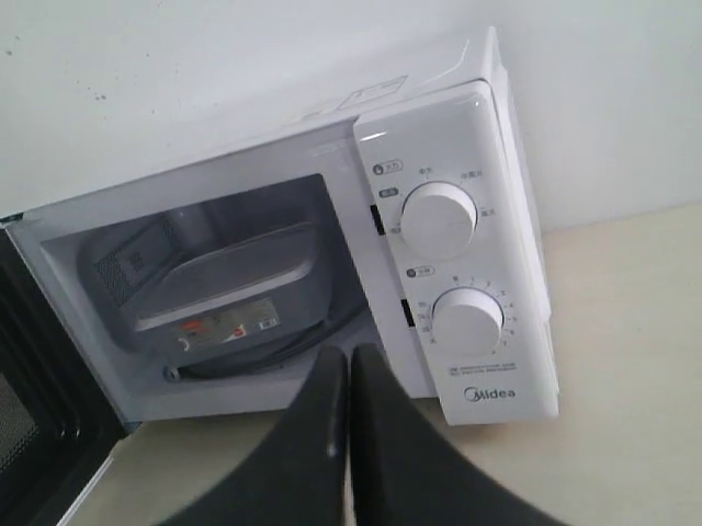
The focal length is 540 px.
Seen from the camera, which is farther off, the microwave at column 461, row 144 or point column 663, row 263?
Point column 663, row 263
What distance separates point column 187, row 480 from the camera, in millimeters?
About 484 mm
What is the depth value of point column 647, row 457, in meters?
About 0.359 m
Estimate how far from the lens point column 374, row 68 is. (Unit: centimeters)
About 57.1 cm
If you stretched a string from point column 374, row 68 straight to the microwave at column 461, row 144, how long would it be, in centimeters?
About 28.7 cm
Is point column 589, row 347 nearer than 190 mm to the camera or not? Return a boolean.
False
